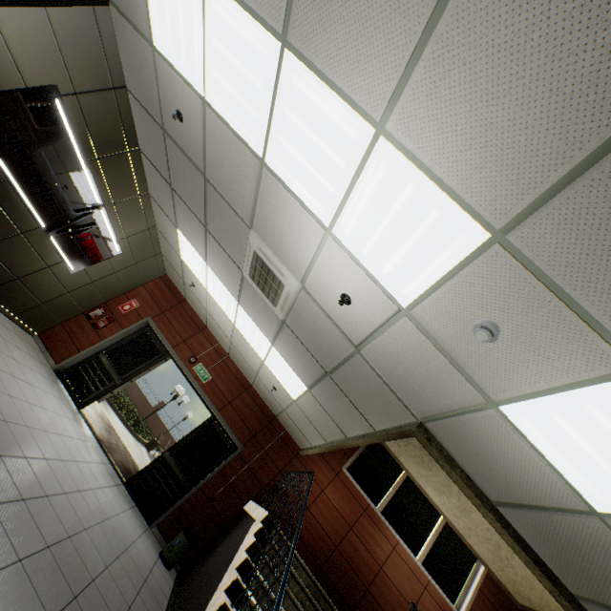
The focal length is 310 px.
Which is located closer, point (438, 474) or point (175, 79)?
point (175, 79)

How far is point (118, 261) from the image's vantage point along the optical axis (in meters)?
7.07

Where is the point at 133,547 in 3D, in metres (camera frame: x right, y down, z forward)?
(-2.63, 3.69, 4.66)

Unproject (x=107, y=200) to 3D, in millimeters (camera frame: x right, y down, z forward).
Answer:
(-3680, -1960, 5676)

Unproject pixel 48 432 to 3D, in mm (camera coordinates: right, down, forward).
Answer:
(-3727, 1846, 4426)

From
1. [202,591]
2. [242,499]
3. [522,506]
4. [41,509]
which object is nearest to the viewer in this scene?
[522,506]

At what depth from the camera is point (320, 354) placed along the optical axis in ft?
13.8

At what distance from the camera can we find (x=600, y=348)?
5.55ft

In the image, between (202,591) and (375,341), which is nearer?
(375,341)

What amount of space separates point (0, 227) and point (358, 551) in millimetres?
9256

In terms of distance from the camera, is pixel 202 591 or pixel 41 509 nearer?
pixel 41 509

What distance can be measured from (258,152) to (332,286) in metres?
1.53

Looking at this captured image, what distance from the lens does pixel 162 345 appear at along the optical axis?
8.01 m

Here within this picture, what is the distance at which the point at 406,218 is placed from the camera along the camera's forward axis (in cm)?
217

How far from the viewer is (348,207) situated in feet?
8.25

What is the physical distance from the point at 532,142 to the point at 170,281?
28.5 feet

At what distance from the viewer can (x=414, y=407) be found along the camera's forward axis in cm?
322

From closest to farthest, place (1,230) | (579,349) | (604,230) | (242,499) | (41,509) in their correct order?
(604,230) → (579,349) → (41,509) → (1,230) → (242,499)

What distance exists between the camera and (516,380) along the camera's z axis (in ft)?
7.13

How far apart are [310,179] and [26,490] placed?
13.4ft

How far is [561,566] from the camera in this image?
2.80 metres

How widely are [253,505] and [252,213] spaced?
5591mm

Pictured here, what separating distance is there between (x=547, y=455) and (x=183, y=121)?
4.97 metres
